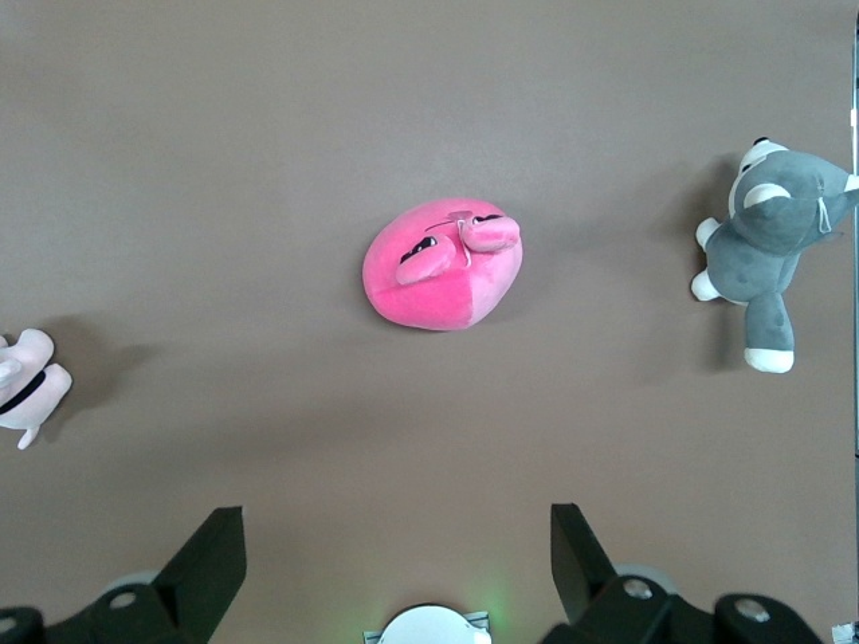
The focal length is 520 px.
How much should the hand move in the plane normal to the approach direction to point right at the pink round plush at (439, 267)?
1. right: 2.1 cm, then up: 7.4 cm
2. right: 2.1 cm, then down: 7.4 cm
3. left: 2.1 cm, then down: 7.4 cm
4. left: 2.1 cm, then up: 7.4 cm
1. right: 2.1 cm, then up: 7.4 cm
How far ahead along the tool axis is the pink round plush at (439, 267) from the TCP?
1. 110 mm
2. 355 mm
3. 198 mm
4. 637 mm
2. 355 mm
